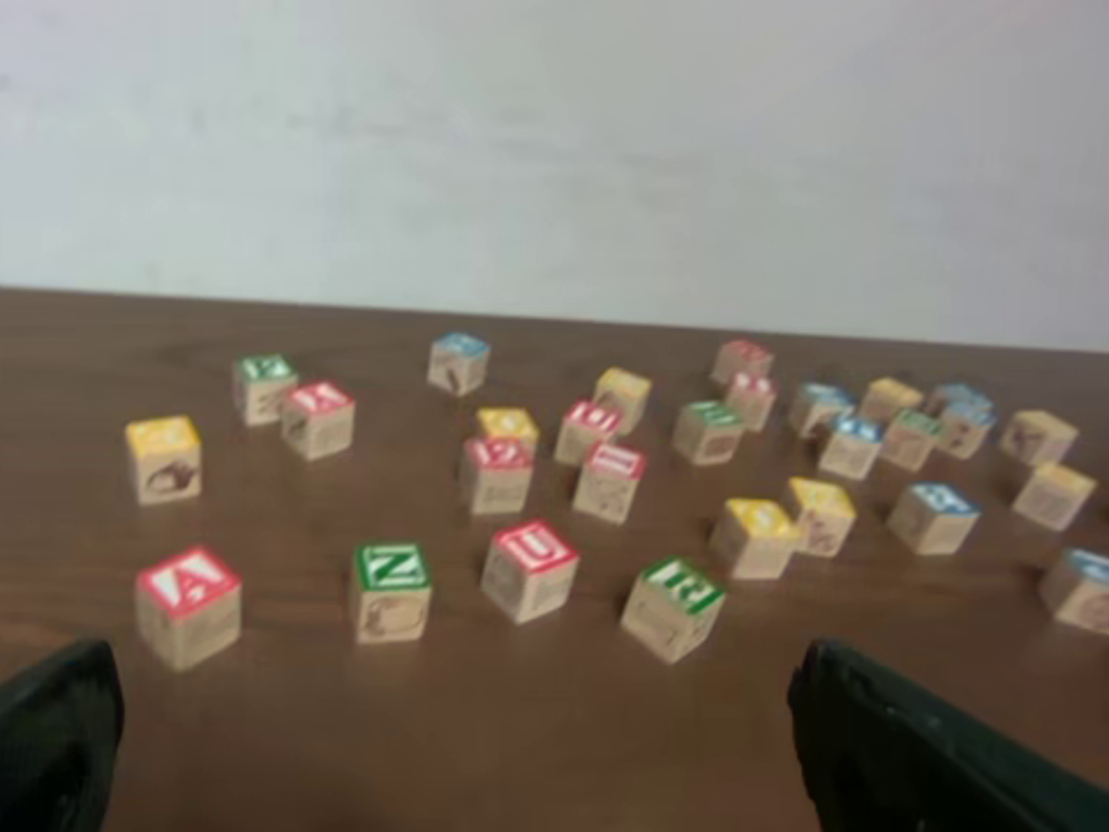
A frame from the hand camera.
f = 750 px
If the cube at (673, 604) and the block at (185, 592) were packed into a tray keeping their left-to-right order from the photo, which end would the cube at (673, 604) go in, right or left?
Right
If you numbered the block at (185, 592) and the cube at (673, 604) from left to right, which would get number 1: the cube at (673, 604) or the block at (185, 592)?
The block
